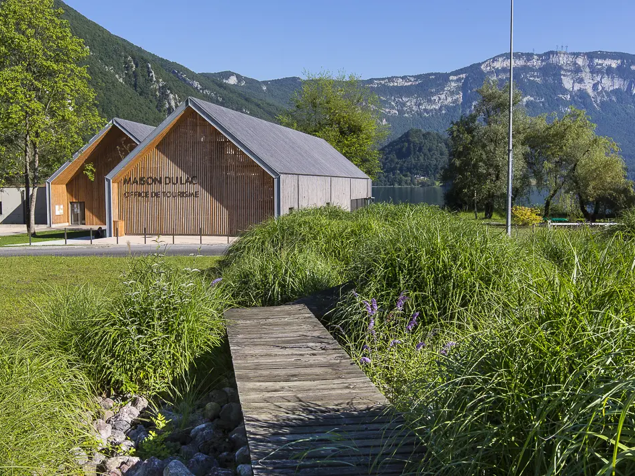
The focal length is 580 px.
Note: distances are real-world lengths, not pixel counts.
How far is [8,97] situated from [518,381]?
111 ft

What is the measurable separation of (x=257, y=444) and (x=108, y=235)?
90.9 ft

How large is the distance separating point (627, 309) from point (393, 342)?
10.2ft

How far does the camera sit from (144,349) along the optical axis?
6327 millimetres

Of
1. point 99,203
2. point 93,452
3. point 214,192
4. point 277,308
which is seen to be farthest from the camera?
point 99,203

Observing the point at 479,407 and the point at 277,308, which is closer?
the point at 479,407

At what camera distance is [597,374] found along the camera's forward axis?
2.71m

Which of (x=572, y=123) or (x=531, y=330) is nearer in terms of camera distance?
(x=531, y=330)

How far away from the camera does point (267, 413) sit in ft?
14.8

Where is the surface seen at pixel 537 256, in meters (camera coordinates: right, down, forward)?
(2.74, 0.24, 7.52)

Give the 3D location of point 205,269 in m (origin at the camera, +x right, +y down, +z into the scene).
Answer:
(-2.68, 0.76, 13.84)

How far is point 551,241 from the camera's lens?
9.17 m

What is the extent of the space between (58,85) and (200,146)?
916cm

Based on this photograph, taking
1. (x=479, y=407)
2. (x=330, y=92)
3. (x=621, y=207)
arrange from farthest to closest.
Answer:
(x=330, y=92) > (x=621, y=207) > (x=479, y=407)

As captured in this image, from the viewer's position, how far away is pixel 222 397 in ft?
21.0

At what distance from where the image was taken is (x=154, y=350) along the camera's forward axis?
20.7ft

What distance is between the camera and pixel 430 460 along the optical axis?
10.3ft

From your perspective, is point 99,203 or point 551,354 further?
point 99,203

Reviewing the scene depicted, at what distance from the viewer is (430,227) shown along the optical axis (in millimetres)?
7648

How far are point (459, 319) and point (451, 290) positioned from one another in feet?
1.11

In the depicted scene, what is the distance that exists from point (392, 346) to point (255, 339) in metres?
1.55

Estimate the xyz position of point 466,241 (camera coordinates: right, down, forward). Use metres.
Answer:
(1.80, 0.04, 7.23)

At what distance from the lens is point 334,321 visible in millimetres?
7584
